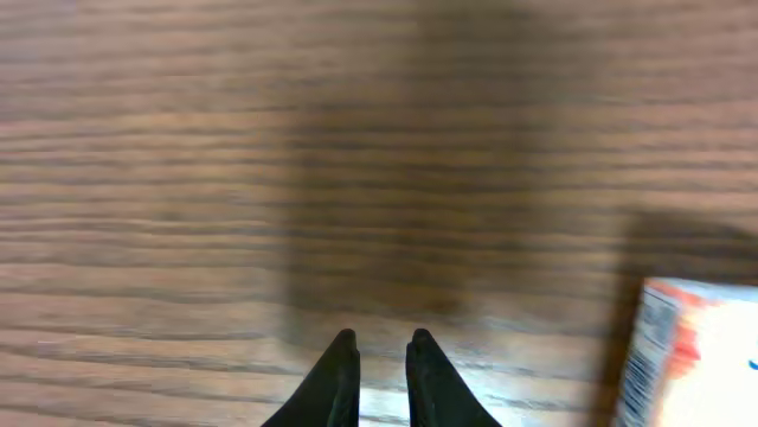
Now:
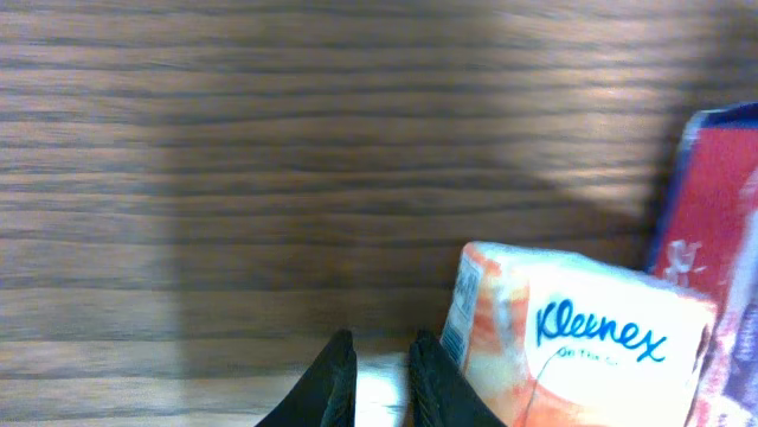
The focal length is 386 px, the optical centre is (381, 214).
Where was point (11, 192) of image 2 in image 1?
[339, 239]
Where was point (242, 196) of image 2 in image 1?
[513, 252]
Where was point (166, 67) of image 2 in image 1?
[462, 145]
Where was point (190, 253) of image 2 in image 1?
[466, 296]
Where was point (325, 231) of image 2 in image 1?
[581, 287]
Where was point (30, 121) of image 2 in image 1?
[359, 187]
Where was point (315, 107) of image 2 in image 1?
[581, 179]
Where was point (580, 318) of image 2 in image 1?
out of view
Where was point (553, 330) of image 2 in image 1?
out of view
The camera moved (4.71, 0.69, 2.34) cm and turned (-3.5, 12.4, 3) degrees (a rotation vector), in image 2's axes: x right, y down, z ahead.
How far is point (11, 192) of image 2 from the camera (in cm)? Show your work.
Same point in image 1: (339, 239)
Lens distortion: small
Without the rotation = (339, 239) rotated by (3.5, -12.4, -3) degrees = (252, 220)
Shift in x = 252 − 11 = 241 px
Pixels from centre = 252 − 381 = -129 px
Depth = (focal length × move right − pixels from centre × move ahead) / shift = (386 × 4.71 − (-129) × 2.34) / 241 = (1818.06 − (-301.86)) / 241 = 2119.92 / 241 = 8.8 cm
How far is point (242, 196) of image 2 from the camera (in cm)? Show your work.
Same point in image 1: (513, 252)
Lens distortion: small
Without the rotation = (513, 252) rotated by (3.5, -12.4, -3) degrees = (426, 223)
Shift in x = 426 − 242 = 184 px
Pixels from centre = 426 − 381 = 45 px
Depth = (focal length × move right − pixels from centre × move ahead) / shift = (386 × 4.71 − 45 × 2.34) / 184 = (1818.06 − 105.3) / 184 = 1712.76 / 184 = 9.3 cm
